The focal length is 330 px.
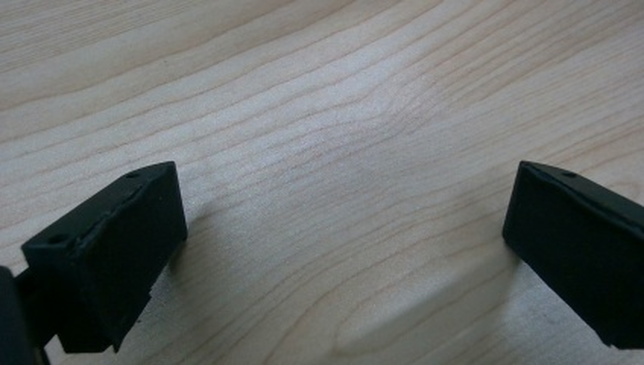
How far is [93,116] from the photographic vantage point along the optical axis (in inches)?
4.39

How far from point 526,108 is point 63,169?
0.157 metres

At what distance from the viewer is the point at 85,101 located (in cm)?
11.4

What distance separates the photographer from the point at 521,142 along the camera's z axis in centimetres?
11.1

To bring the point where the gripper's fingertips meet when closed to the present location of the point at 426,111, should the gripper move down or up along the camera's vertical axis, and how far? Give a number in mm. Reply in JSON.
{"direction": "up", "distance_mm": 27}

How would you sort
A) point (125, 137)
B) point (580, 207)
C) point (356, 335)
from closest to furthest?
point (580, 207), point (356, 335), point (125, 137)

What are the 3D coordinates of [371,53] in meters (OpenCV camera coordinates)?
(0.018, -0.048, 0.124)

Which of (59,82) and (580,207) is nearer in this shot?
(580,207)

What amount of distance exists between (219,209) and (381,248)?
5.0cm

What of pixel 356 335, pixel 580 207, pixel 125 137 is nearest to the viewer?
pixel 580 207

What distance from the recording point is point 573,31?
5.15 inches

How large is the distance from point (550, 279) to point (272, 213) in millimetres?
73

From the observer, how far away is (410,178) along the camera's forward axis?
10.5 cm

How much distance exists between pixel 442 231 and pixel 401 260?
1.6cm

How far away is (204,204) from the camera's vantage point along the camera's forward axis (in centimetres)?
10.1

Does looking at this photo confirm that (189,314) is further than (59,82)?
No

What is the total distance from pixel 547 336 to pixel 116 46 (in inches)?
6.71

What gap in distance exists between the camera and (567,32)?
130 mm

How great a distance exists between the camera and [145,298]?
0.070 meters

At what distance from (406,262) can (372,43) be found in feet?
0.270

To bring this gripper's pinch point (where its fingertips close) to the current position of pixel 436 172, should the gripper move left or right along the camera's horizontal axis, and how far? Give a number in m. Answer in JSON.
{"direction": "right", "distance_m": 0.027}

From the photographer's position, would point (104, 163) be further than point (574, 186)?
Yes

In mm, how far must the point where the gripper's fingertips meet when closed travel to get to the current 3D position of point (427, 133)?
32

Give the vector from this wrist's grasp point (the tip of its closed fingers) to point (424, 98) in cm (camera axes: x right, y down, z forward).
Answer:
(2.6, -3.2, 0.5)

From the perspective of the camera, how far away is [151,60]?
121 mm

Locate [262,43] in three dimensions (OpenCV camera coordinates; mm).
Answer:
(-23, -53, 124)

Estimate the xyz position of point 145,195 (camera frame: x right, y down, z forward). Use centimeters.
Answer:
(-3.8, 0.3, 7.0)
